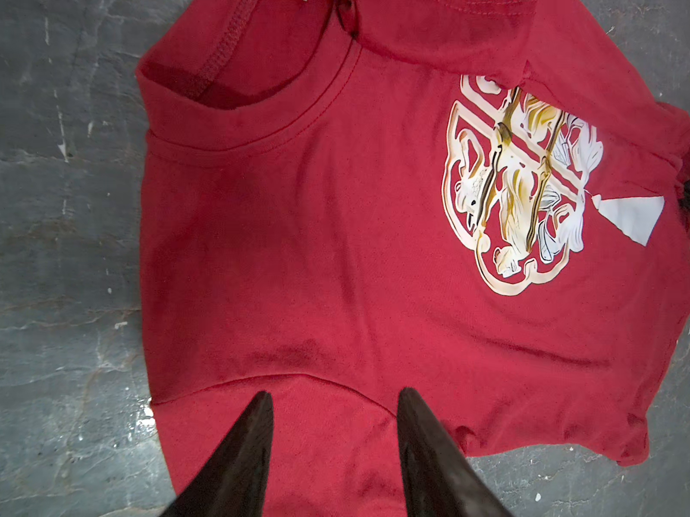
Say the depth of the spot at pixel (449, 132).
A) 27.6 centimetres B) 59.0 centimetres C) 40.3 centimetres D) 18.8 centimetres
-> D
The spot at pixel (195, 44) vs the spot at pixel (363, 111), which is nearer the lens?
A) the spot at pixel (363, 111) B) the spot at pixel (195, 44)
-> B
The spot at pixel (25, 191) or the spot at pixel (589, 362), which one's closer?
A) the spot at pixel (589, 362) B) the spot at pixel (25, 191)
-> B
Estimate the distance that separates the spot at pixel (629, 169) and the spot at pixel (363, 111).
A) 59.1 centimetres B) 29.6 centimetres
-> B
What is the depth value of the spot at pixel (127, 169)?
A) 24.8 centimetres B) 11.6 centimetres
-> B
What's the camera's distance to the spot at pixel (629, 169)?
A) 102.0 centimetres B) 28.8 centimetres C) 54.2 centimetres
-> B
